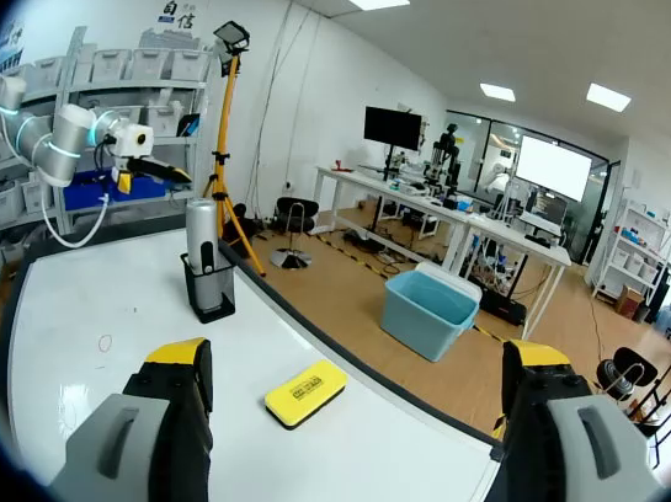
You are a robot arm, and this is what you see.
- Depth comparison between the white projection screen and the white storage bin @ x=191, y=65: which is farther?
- The white projection screen.
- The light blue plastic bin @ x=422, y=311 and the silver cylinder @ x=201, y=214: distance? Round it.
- 49 inches.
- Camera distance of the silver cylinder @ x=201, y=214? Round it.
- 13 inches.
